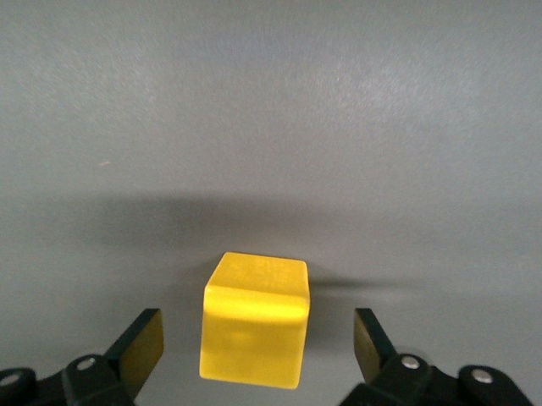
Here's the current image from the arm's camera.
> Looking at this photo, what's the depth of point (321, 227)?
Approx. 8 inches.
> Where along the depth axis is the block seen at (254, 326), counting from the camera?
Approx. 6 inches.
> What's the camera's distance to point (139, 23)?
Approx. 7 inches.
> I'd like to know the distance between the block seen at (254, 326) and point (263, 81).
Approx. 5 inches.
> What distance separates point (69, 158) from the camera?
Approx. 7 inches.
